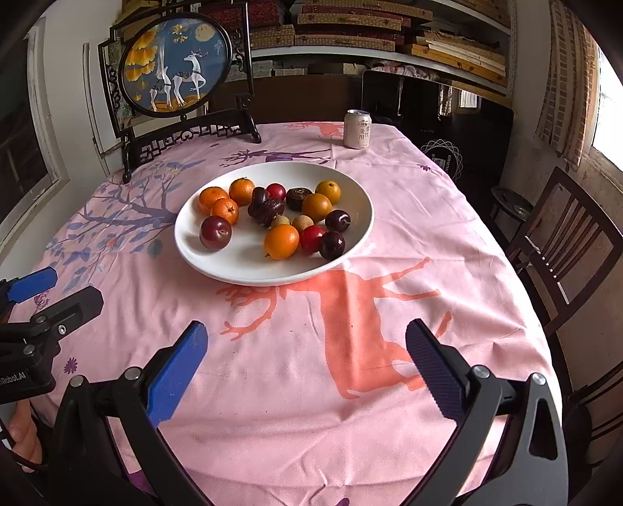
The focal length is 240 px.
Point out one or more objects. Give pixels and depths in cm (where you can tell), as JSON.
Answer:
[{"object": "dark red plum", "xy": [215, 232], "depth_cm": 25.6}, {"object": "white plate", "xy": [218, 269]}, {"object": "wooden chair", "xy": [565, 249]}, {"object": "dark stand", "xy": [175, 64]}, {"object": "drink can", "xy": [356, 129], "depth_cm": 49.1}]

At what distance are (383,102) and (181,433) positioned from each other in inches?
53.24

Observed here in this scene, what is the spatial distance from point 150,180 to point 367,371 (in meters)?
0.57

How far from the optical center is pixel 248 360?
0.628 feet

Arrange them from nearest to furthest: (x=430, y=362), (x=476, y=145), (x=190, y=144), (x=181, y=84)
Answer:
1. (x=430, y=362)
2. (x=181, y=84)
3. (x=190, y=144)
4. (x=476, y=145)

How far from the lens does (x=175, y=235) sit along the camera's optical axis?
256mm

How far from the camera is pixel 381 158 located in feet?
1.51

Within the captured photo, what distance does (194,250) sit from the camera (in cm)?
26.2

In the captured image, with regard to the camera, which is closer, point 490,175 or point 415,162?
point 415,162

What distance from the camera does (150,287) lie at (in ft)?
0.80

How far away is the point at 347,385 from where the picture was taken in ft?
0.57

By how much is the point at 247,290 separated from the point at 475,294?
0.26m

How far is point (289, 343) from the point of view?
204mm

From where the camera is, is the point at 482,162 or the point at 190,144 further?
the point at 482,162

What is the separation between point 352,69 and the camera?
1020mm

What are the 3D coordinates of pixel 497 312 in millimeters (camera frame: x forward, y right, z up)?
(200, 210, -65)

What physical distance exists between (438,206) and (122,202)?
2.033 feet

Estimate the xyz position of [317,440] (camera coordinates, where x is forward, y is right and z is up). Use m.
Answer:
(0.137, 0.007, -0.137)
